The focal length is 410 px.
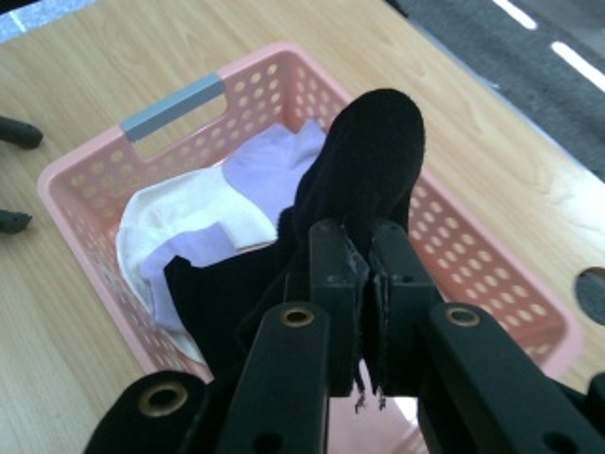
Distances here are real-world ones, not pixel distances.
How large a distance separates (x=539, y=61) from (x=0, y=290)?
4.809ft

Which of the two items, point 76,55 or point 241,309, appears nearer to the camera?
point 241,309

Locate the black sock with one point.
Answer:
(371, 150)

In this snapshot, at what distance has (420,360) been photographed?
0.077 meters

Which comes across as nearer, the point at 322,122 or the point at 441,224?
the point at 441,224

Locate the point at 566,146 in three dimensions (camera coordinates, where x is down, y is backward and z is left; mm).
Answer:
(-229, -1135, -751)

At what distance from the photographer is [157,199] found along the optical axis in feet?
1.128

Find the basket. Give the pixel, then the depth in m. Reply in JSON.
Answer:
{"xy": [484, 275], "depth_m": 0.273}

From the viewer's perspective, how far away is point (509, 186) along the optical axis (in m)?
0.363

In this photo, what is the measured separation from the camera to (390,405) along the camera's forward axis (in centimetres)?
28.9

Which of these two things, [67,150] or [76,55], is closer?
[67,150]

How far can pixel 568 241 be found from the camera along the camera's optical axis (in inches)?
13.48

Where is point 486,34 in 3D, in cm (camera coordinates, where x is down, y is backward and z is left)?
(-62.0, -129.9, -59.6)

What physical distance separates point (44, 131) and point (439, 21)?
130.4 cm

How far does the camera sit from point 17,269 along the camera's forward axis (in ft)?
1.088

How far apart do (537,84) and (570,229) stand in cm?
109.3

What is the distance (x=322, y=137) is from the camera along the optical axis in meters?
0.345

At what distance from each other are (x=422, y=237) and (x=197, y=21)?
32.8 cm

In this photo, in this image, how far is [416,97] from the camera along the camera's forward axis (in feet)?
1.317
